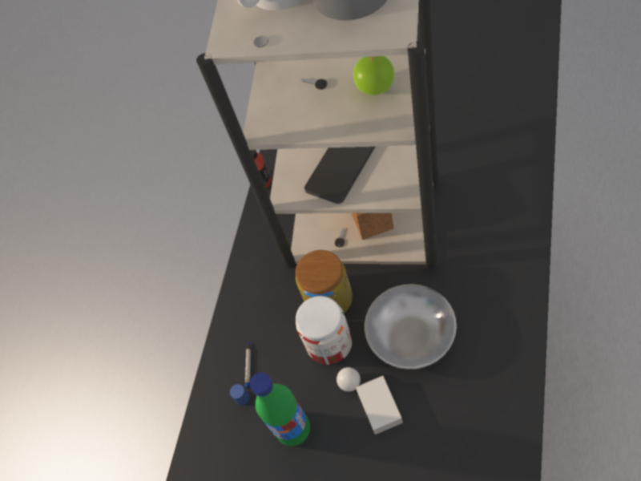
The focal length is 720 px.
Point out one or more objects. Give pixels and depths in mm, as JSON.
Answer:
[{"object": "key", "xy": [317, 83], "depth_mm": 1092}, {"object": "ball", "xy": [348, 379], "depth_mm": 1198}, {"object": "cylinder", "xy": [239, 394], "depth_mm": 1218}, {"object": "phone", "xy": [337, 172], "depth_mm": 1218}]

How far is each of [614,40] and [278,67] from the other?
1724 mm

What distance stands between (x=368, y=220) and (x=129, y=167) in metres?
1.429

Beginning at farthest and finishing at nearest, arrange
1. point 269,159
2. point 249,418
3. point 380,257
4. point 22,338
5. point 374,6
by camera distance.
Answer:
point 22,338, point 269,159, point 380,257, point 249,418, point 374,6

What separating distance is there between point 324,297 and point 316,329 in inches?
2.23

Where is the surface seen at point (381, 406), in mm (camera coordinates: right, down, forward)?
(101, 273, 1177)

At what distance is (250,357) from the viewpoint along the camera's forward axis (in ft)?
4.213

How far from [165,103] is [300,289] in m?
1.604

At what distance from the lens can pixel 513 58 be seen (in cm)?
153.8

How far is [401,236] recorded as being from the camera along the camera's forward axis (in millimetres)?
1351

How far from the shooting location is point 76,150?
8.481 ft

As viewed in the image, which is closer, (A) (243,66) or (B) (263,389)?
(B) (263,389)

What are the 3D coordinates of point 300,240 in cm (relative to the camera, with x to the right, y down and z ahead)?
(-3.9, 0.1, 138.3)

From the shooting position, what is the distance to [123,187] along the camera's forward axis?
2.460 meters

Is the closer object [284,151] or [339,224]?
[284,151]

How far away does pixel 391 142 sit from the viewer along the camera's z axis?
102.1cm

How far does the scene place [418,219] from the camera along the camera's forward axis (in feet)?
4.473

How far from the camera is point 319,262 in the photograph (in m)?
1.231
